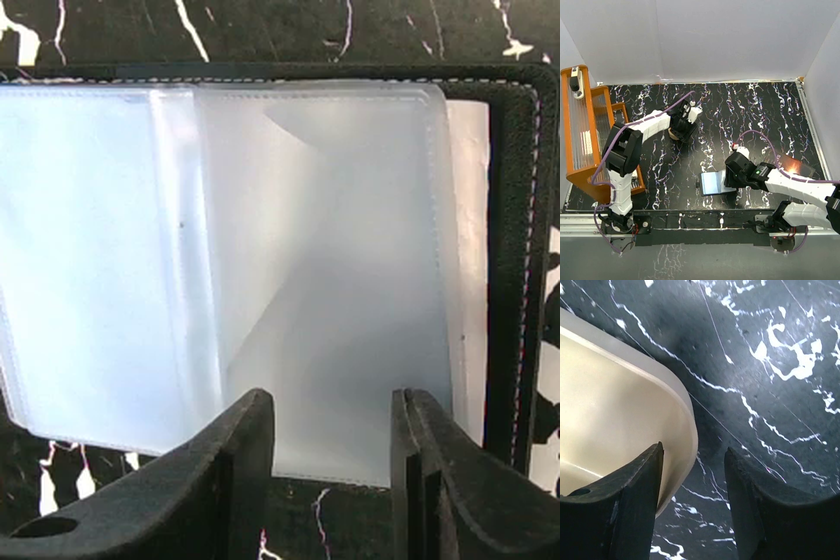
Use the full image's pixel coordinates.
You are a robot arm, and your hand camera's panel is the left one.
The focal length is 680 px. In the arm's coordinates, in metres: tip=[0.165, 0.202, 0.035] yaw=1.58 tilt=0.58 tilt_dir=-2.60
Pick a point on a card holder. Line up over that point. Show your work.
Card holder: at (229, 264)
Going straight down, the gripper lands at: (348, 377)
Offset right in the image ≈ -0.030 m
Offset up in the image ≈ 0.025 m
Image right, in the arm's axes = (cos(yaw), sin(yaw)) = (cos(1.58), sin(1.58)) = (-0.009, 1.000)
Image up, in the arm's axes = (-sin(yaw), cos(yaw)) = (-1.000, -0.009)
Move = offset right × image right + offset up × image up = -0.030 × (-0.009, 1.000) + 0.025 × (-1.000, -0.009) = (-0.025, -0.030) m
Target = tip + move = (0.165, 0.202) + (-0.025, -0.030) = (0.140, 0.172) m
Distance to move = √((-0.025)² + (-0.030)²) = 0.039 m
Lined up before moving (within 0.02 m)? 0.039 ≥ 0.02, so no
